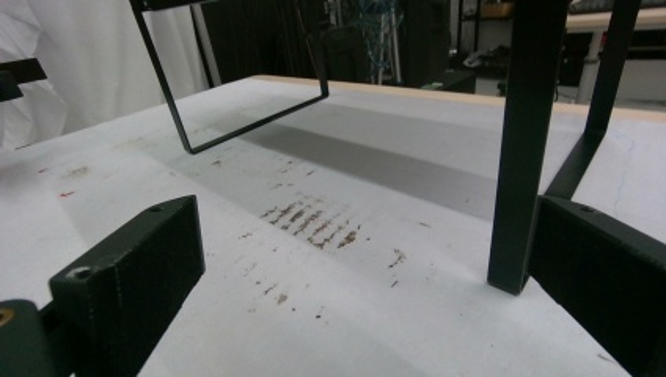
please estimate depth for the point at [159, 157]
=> 36.1 centimeters.
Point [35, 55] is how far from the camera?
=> 135.9 centimeters.
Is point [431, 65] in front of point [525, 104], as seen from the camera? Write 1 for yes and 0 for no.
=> 0
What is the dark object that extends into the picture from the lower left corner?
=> A gripper finger
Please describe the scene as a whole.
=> Two dark gripper fingers reach in from the lower left and lower right over a white surface marked with brown stains. Black frame-like legs stand on the surface, one set towards the upper left and another on the right. Behind them are white draped material on the left and a dim, cluttered background.
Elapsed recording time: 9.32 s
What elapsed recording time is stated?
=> 9.32 s
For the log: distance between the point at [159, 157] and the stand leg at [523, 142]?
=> 34.8 centimeters.
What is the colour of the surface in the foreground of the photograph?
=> White, with brown marks
